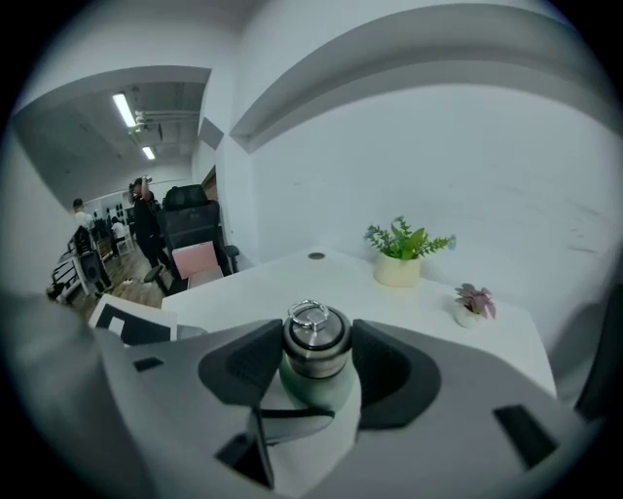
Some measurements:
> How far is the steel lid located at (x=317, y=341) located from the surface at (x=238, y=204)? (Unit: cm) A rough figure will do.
119 cm.
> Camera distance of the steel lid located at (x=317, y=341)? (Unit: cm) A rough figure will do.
9 cm.
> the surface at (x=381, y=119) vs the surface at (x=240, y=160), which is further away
The surface at (x=240, y=160).
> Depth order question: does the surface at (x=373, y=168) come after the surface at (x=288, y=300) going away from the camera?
Yes.
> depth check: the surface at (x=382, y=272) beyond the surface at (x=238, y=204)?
No.
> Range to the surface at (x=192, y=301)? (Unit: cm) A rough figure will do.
29 cm.
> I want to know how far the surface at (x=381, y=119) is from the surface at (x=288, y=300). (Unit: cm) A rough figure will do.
59 cm.
